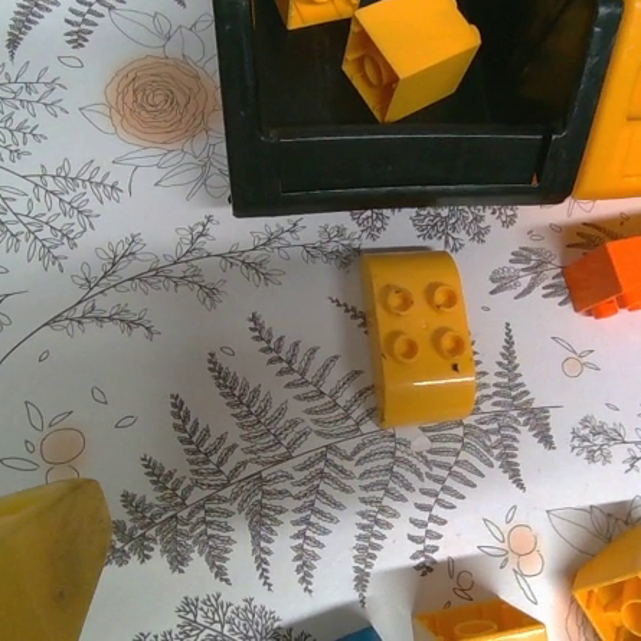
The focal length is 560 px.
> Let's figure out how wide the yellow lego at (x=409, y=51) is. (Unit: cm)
Close to 4.9 cm.
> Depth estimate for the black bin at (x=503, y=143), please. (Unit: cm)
The depth is 18.7 cm.
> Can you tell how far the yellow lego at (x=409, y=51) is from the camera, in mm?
I'd estimate 201 mm.
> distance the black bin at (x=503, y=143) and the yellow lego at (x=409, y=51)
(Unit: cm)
Best guess: 5.0 cm.
